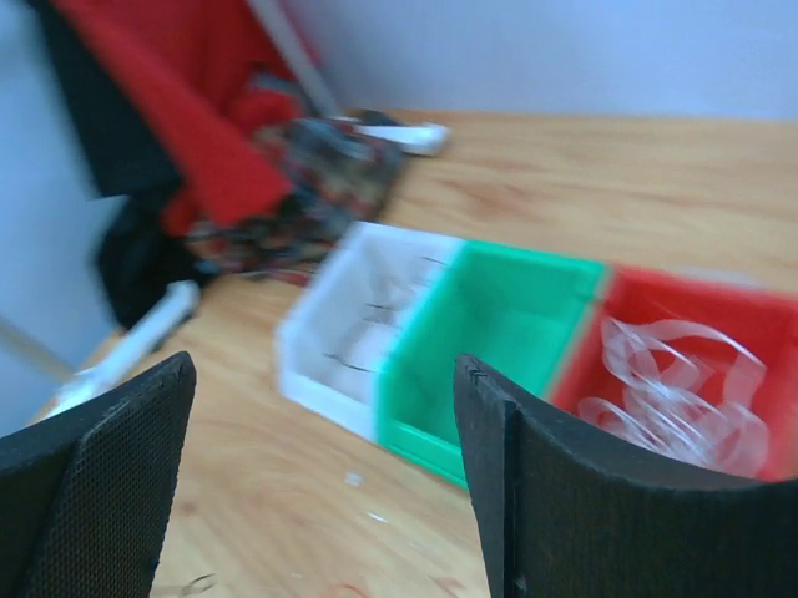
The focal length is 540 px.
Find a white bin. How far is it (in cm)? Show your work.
Location: (383, 268)
Endpoints: (314, 411), (396, 228)
Span in pixels = sqrt((396 - 314)^2 + (411 - 228)^2) = 201 px
Actual span: about 19.1 cm
Depth = focal length * actual span / span in pixels = 540 * 19.1 / 201 = 51.3 cm
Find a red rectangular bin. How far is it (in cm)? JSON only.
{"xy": [776, 323], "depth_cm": 32.1}
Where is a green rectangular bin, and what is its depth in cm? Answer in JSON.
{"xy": [508, 305], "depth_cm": 46.8}
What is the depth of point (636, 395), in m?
0.355
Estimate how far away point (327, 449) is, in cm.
49.7
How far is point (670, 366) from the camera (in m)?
0.367
